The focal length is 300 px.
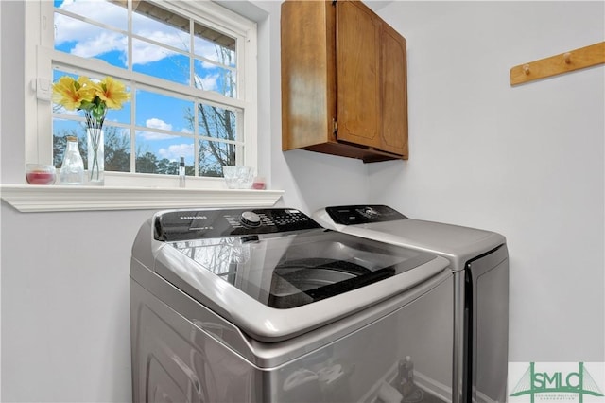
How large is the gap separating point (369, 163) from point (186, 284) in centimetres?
184

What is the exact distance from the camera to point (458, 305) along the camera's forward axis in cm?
104

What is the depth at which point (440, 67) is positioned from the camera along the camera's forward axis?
1870 mm

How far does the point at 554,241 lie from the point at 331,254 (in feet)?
3.99

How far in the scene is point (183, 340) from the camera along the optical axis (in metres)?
0.70

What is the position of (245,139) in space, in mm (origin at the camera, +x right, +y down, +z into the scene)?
(-338, -366, 1750)

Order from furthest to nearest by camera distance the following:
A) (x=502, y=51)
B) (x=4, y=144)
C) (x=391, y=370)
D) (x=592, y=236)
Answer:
(x=502, y=51)
(x=592, y=236)
(x=4, y=144)
(x=391, y=370)

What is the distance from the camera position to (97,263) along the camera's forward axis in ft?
3.51

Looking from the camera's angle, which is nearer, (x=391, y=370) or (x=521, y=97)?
(x=391, y=370)

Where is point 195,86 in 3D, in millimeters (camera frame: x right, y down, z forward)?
(-574, -615, 1584)

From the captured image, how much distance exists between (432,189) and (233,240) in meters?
1.42

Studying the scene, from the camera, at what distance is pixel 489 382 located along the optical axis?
126cm

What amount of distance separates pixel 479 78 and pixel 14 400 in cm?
246

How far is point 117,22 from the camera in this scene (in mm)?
1312

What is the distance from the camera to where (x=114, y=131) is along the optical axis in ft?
4.26

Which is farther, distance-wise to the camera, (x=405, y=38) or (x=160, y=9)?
(x=405, y=38)

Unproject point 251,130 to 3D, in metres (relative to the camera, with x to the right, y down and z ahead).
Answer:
(-0.30, -0.42, 1.75)

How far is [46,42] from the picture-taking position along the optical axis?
111cm

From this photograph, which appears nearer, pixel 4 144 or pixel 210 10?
pixel 4 144

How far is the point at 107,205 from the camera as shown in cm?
108

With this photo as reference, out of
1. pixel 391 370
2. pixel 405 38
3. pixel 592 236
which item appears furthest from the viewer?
pixel 405 38

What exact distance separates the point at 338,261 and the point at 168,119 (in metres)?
1.12

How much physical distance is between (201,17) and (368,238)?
1438 mm
